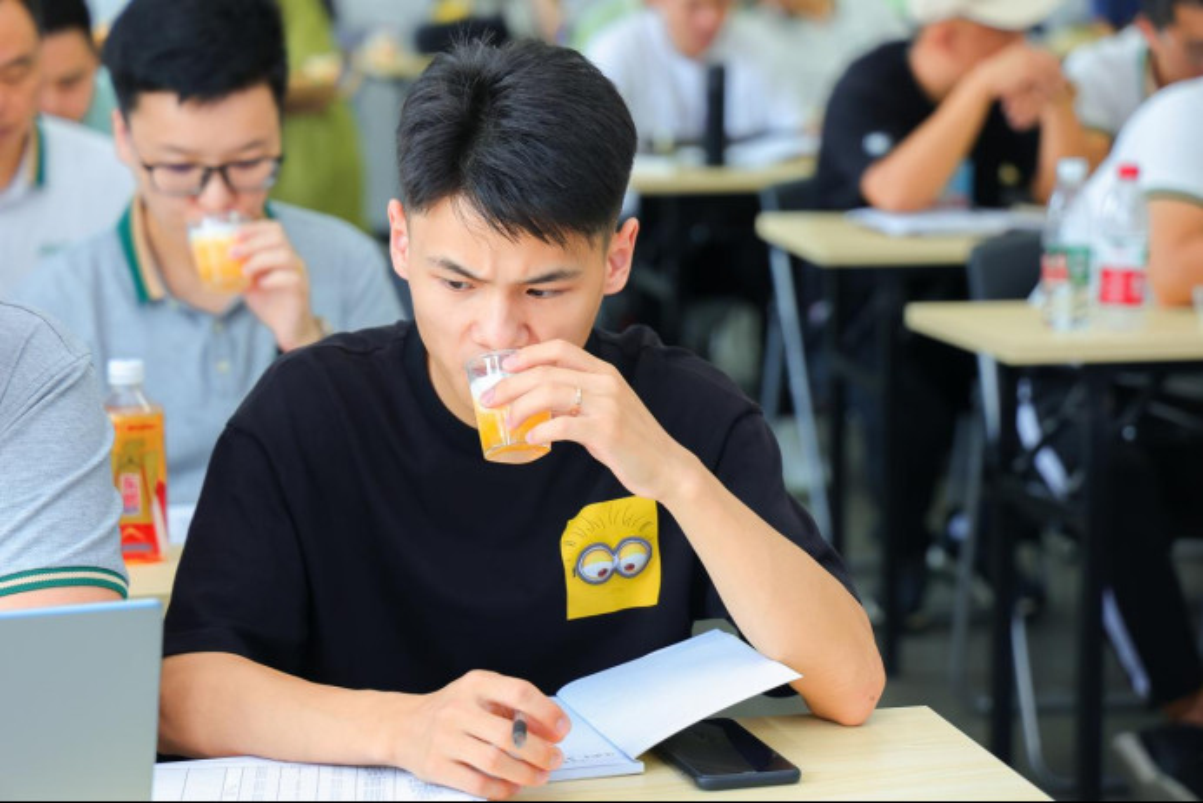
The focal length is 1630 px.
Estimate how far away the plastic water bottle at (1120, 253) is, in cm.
280.3
